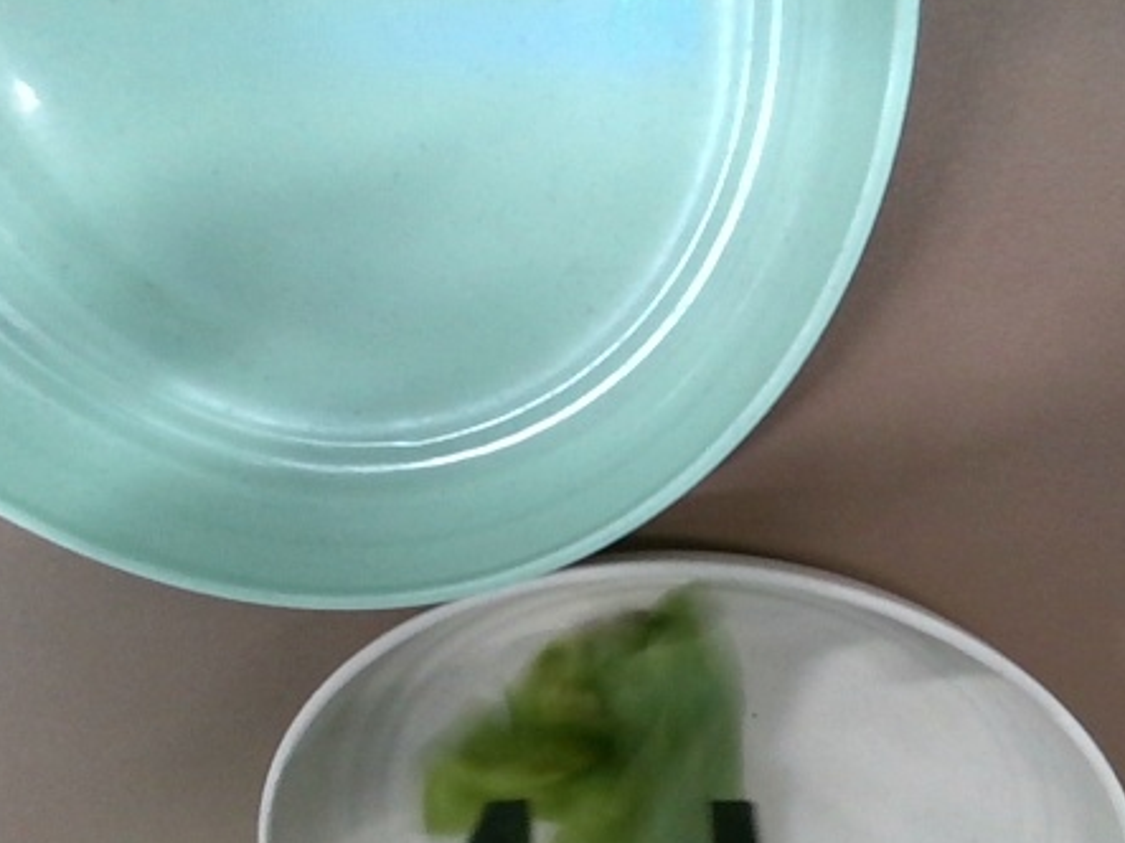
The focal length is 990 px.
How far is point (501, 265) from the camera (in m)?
0.163
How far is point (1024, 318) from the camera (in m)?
0.170
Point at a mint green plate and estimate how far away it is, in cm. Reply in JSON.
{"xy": [374, 206], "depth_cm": 16.1}
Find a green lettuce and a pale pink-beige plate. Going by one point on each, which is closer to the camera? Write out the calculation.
Green lettuce: pixel (613, 768), depth ≈ 18.8 cm
Pale pink-beige plate: pixel (961, 793), depth ≈ 21.0 cm
Compare the depths: 18.8 < 21.0
Answer: green lettuce
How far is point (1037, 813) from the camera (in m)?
0.207
